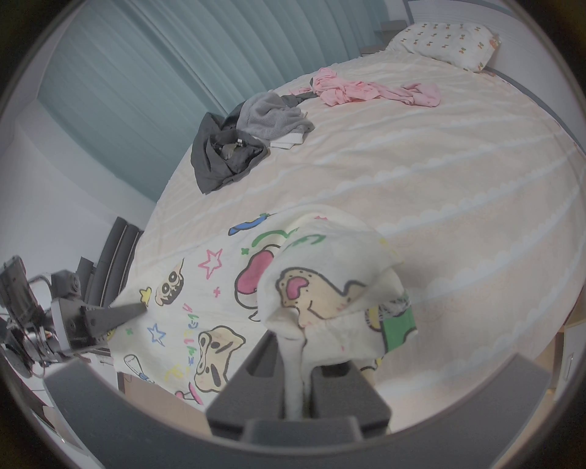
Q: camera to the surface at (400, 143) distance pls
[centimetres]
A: Maybe 20 centimetres.
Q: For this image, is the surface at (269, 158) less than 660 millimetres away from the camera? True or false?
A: True.
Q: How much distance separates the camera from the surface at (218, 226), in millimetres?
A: About 297 millimetres.
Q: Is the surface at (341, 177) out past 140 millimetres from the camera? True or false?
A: True.
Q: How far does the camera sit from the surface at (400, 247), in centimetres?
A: The depth is 15 centimetres.
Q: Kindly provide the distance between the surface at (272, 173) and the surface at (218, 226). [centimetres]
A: It comes to 15 centimetres.
